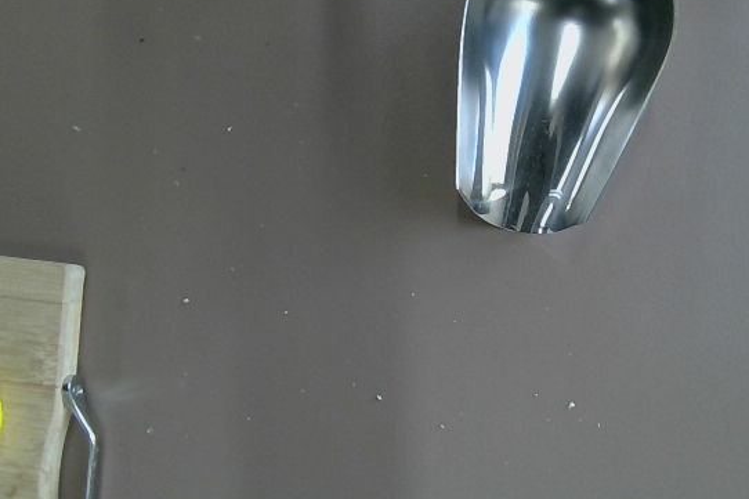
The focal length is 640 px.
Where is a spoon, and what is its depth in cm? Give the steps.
Location: (567, 36)
Edges: (459, 90), (646, 97)
Size in the image = sqrt((646 - 459)**2 + (97 - 90)**2) = 187 px
True size ~ 8.8 cm
Distance = focal length * true size / size in the image = 640 * 8.8 / 187 = 30.1 cm
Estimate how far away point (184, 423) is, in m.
0.347
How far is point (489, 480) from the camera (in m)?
0.338
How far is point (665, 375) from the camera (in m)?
0.332
